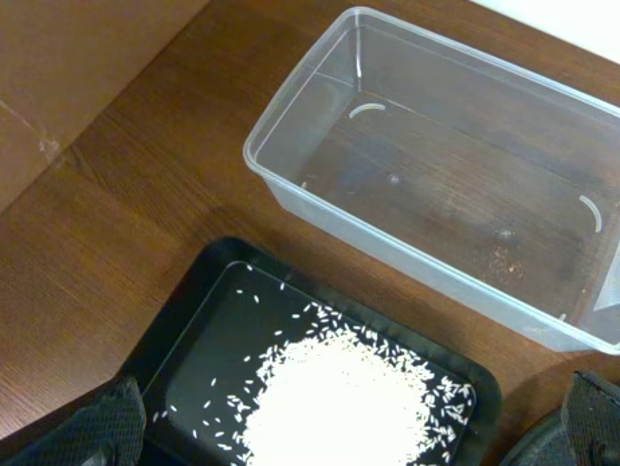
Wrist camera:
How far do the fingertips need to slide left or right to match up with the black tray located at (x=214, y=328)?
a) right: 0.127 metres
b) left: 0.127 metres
b
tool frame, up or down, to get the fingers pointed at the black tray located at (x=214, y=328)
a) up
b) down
b
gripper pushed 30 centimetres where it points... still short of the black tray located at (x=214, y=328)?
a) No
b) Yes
a
